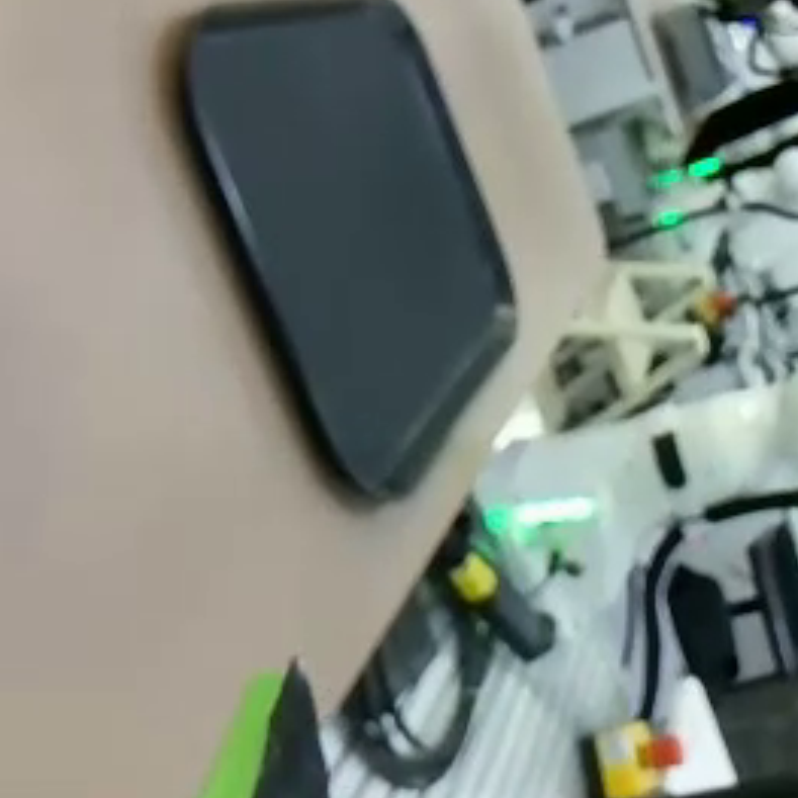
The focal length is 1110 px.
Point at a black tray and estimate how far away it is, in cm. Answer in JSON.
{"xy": [347, 195], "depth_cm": 61.6}
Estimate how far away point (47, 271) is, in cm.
37.2
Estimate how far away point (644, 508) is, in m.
1.068
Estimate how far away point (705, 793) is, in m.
0.751
